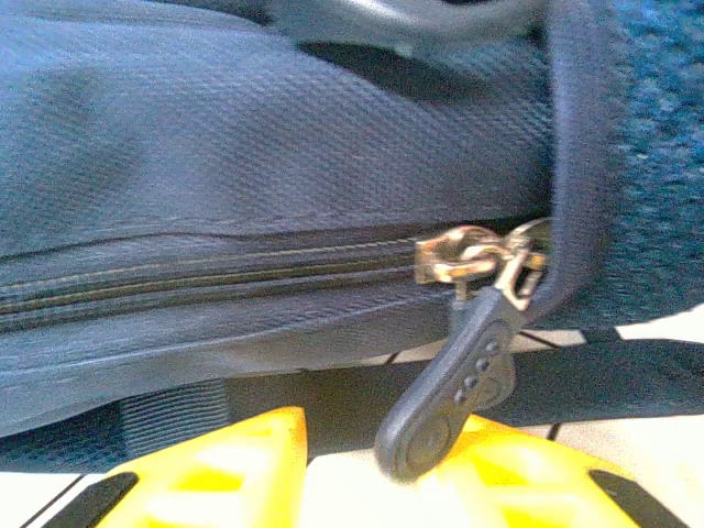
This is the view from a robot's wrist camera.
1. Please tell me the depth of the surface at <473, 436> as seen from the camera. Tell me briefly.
Around 75 mm.
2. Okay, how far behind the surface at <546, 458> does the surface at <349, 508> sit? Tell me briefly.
Close to 140 mm.
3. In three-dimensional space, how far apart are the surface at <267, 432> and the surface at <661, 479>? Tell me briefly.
About 215 mm apart.
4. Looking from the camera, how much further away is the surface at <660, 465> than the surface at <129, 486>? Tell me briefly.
Roughly 145 mm.
